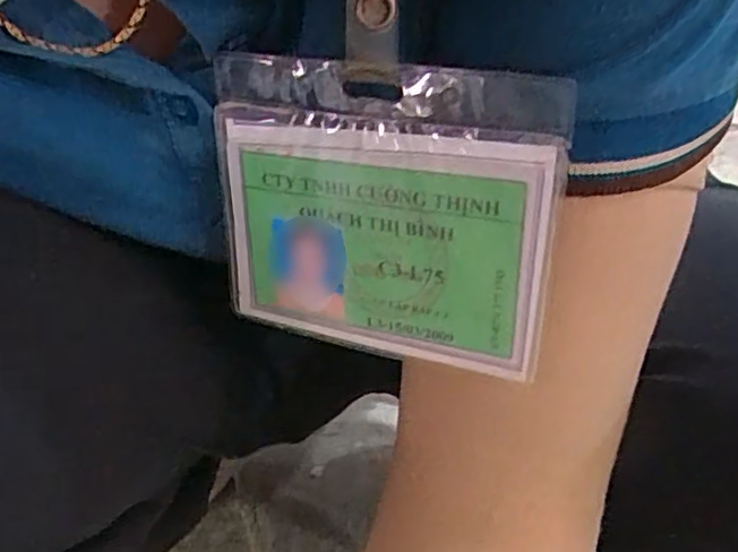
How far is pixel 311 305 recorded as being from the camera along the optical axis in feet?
0.700

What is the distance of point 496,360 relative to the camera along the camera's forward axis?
19.5cm

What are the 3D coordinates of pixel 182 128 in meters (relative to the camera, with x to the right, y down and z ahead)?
(-0.056, -0.044, 0.211)

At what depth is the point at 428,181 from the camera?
18.2 centimetres

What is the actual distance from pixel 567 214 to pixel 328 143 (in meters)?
0.066

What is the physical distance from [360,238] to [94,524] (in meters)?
0.124

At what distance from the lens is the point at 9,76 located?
0.196 m

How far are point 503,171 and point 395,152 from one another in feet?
0.094

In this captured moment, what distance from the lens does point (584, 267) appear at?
7.27 inches

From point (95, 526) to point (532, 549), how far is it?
0.135 metres

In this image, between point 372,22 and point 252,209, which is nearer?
point 372,22

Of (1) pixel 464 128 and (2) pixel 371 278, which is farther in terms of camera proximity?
(2) pixel 371 278

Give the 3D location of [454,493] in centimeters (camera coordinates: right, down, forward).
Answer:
(2.6, 6.6, 21.4)

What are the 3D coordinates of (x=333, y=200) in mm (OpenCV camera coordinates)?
(-10, -21, 196)

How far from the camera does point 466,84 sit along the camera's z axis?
0.559 ft

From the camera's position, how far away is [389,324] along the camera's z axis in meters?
0.204

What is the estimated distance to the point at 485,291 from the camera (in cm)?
18.8

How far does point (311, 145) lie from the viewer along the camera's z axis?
0.193 metres

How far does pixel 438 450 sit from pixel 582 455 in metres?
0.043

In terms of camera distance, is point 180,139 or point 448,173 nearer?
point 448,173

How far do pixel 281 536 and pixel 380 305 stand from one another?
38.1 centimetres
